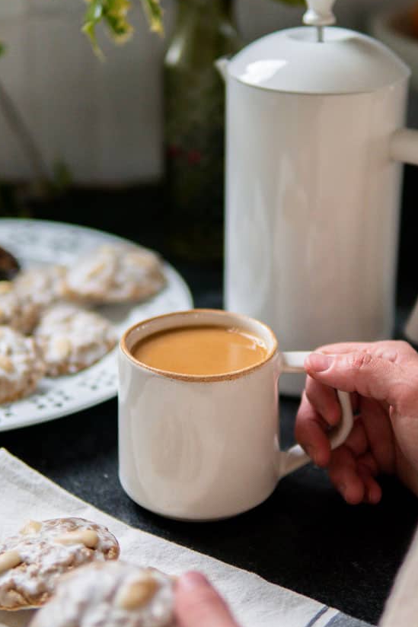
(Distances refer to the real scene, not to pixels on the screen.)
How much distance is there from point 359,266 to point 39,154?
2.07 feet

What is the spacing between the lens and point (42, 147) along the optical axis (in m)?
1.39

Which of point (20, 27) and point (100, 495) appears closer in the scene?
point (100, 495)

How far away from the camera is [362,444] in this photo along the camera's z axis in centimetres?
83

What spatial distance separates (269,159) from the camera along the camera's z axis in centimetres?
88

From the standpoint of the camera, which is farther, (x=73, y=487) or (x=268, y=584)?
(x=73, y=487)

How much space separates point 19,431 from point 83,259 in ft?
0.78

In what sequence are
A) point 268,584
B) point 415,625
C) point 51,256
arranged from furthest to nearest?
point 51,256
point 268,584
point 415,625

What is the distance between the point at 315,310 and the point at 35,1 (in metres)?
0.64

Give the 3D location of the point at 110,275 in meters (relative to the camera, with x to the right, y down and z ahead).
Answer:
(-0.10, -0.04, 1.03)

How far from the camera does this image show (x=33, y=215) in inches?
53.4

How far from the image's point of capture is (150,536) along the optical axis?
2.39ft

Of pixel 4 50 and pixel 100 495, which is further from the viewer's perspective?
pixel 4 50

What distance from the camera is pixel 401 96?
0.88 meters

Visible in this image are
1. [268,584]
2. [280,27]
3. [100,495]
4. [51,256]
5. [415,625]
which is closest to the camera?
[415,625]

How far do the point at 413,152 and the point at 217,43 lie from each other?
353mm

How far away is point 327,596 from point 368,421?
0.52ft

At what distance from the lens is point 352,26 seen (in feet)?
4.66

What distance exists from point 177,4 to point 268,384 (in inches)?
23.3

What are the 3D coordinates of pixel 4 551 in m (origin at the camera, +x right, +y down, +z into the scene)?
(-0.14, 0.16, 0.68)

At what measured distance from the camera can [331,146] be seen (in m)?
0.86

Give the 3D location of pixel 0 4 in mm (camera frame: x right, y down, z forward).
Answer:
(-269, -399, 1283)

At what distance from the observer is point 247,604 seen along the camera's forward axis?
2.19ft
